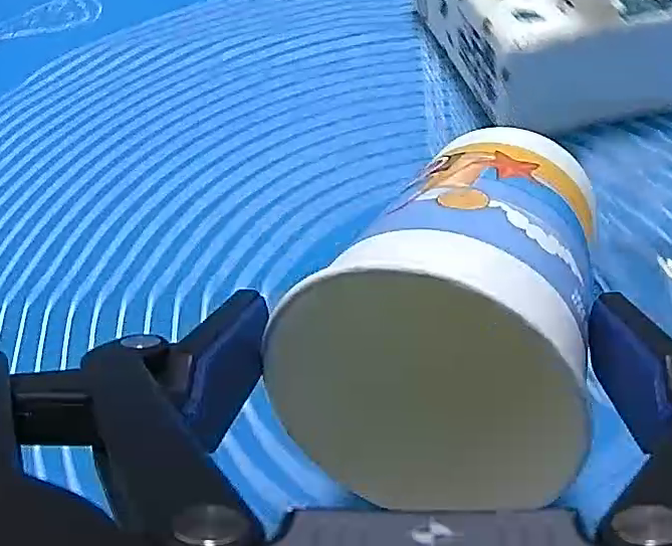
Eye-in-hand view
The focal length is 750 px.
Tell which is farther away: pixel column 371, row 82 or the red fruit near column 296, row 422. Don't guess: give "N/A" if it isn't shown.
N/A
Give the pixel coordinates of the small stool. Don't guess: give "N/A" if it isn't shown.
N/A
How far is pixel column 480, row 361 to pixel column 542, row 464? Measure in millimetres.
Estimated: 24 mm.
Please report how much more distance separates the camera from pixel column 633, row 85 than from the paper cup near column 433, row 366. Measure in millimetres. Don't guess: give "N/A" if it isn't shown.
By about 160 mm.
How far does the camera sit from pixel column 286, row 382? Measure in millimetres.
Maybe 138 mm.
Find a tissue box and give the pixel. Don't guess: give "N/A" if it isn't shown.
column 553, row 34
